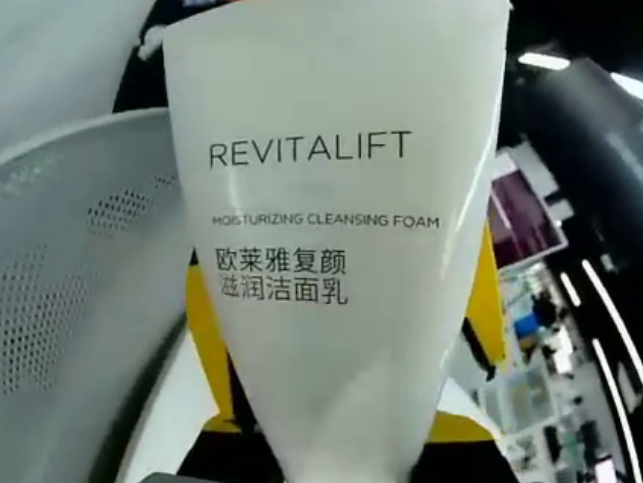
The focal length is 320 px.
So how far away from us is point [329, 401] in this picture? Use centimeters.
about 5.9 cm

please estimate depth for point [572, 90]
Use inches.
about 23.4 in

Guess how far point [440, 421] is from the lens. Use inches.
about 3.3 in

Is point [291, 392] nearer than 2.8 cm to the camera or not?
no

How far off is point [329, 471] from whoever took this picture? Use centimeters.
about 6.7 cm

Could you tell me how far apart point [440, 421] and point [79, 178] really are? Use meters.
about 0.169 m

